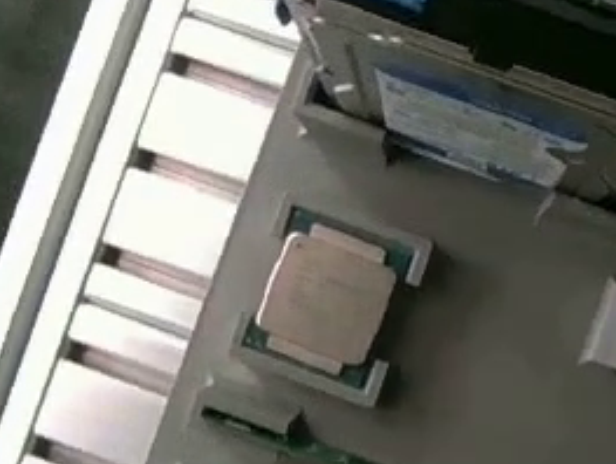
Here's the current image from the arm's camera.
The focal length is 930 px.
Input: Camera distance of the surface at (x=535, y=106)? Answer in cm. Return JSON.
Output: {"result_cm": 21.9}
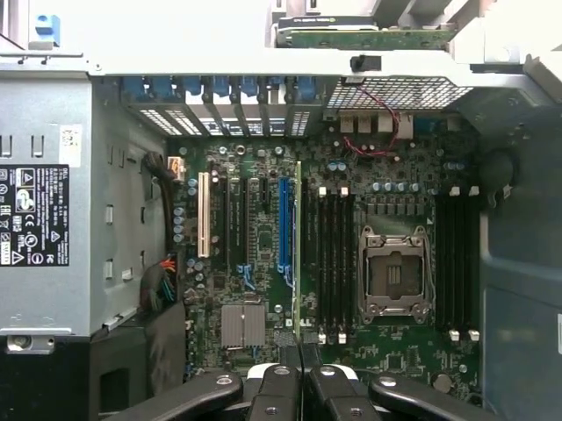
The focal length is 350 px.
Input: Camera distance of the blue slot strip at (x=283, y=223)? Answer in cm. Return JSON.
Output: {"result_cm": 35.4}
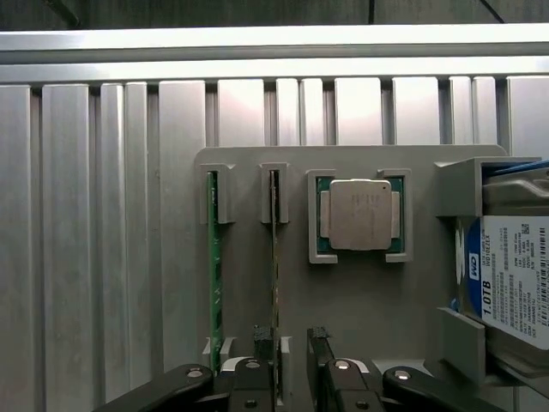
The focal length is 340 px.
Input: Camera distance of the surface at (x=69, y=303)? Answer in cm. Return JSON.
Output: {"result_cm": 22.5}
